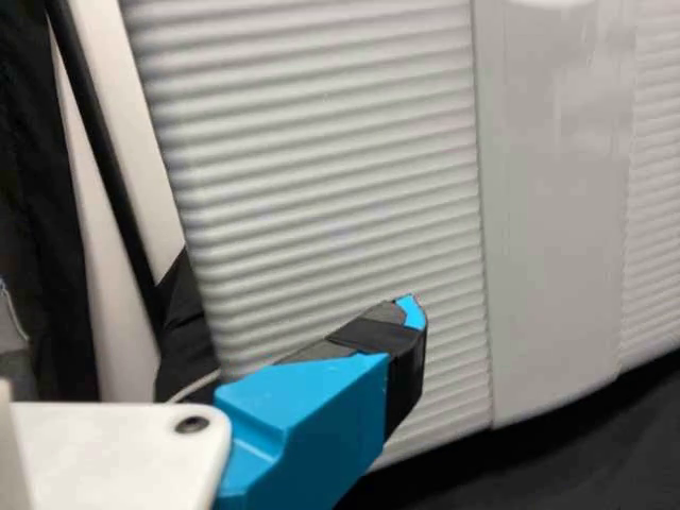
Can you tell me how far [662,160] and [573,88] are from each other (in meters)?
0.072

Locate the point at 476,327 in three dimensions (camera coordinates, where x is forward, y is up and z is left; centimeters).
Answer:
(22.4, -3.5, -6.6)

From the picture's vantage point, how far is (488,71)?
190 mm

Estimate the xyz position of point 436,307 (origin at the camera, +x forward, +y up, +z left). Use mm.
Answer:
(213, -25, -45)

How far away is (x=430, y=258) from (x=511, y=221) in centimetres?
4.1

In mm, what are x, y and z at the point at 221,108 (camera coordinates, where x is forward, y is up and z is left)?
(164, 49, 40)

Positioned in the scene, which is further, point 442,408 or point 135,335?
point 135,335

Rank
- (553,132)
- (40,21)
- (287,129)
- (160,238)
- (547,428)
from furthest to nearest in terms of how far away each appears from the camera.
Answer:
1. (160,238)
2. (40,21)
3. (547,428)
4. (553,132)
5. (287,129)

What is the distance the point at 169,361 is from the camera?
0.451m

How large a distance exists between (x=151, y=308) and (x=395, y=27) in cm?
78.1

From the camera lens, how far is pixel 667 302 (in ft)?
0.866

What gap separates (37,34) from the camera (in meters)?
0.697

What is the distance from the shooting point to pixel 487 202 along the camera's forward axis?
0.678ft

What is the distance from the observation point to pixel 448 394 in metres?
0.228

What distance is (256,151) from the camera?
0.564 feet

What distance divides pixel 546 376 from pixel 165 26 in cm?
23.0

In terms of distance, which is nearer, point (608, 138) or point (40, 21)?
point (608, 138)

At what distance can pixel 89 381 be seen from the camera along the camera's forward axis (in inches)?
32.79

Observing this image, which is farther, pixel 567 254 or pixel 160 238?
pixel 160 238

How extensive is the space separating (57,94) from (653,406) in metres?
0.826

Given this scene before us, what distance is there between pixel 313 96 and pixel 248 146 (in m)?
0.030

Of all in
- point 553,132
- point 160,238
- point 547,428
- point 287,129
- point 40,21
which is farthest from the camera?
point 160,238

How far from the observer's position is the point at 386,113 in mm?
183
